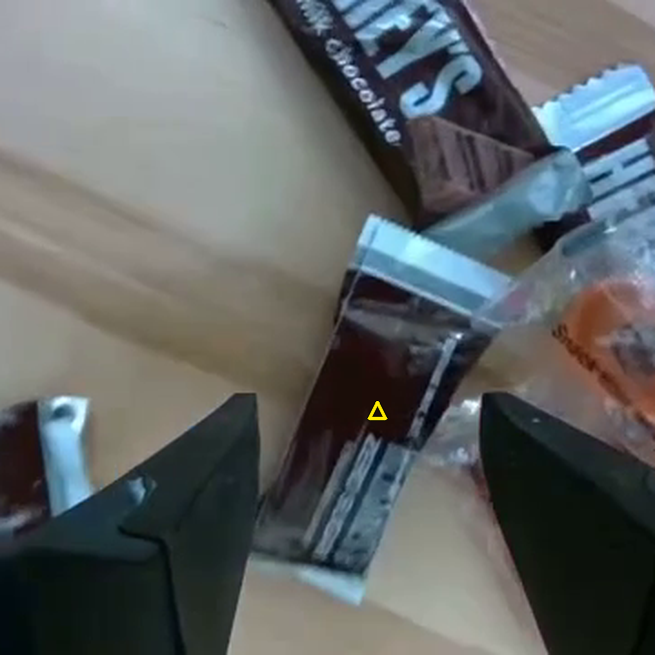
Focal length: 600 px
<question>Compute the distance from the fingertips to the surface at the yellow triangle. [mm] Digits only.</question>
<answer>3</answer>
